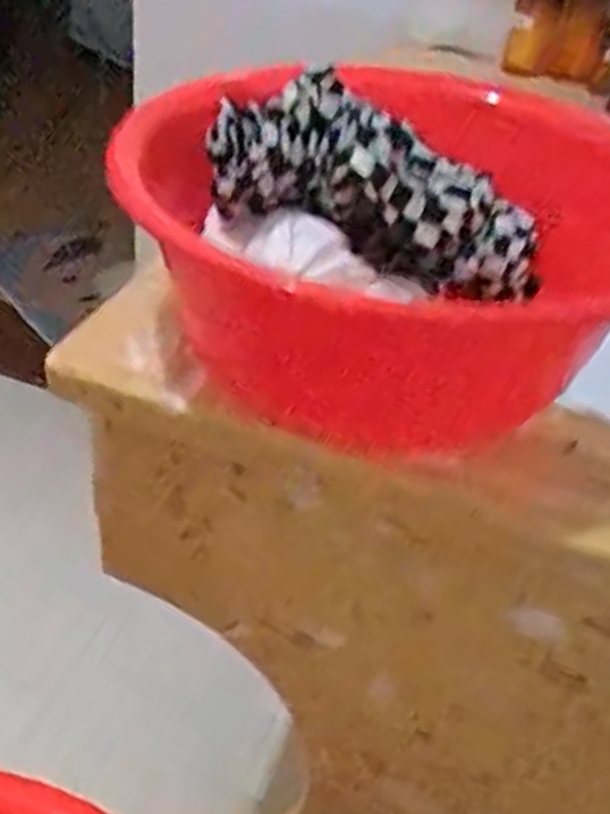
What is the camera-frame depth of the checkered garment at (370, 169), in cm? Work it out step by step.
Opposite edges: (208, 128), (539, 235)
Physical size across the view ≈ 21.5 cm
Size in pixels = √((539 - 208)² + (235 - 128)²) = 348 px
Focal length ≈ 860 px
Distance = focal length · physical size / size in pixels = 860 · 21.5 / 348 = 53.1 cm
